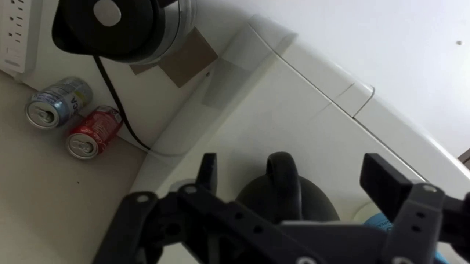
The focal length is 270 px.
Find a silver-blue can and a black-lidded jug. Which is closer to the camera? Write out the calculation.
Silver-blue can: at (60, 101), depth ~ 46.0 cm
Black-lidded jug: at (126, 30), depth ~ 29.9 cm
Depths: 29.9 < 46.0
Answer: black-lidded jug
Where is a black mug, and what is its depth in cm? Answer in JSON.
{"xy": [288, 198], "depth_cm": 20.8}
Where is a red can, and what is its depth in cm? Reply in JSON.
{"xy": [97, 129], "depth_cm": 49.3}
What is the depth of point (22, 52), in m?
0.489
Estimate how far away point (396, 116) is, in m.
0.268
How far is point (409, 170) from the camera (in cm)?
30.1
